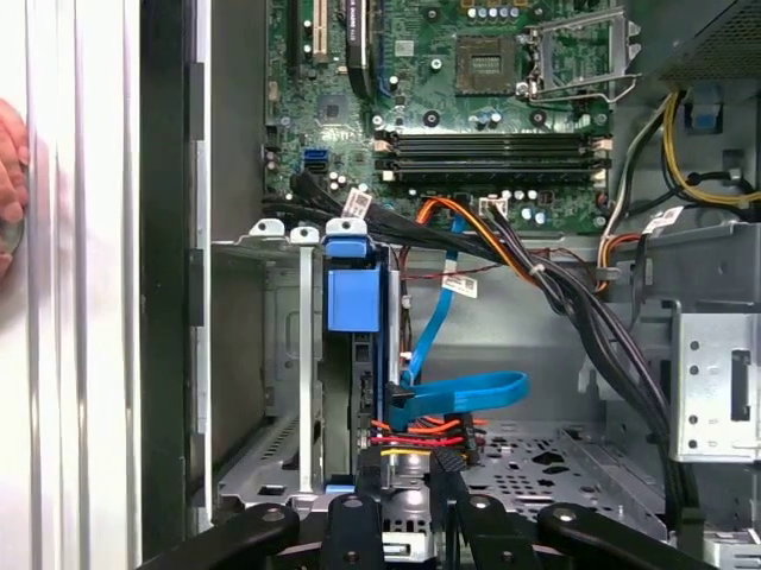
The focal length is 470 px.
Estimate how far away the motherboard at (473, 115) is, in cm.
33.7
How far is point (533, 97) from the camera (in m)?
0.329
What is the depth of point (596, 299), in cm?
26.7
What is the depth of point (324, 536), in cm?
10.2
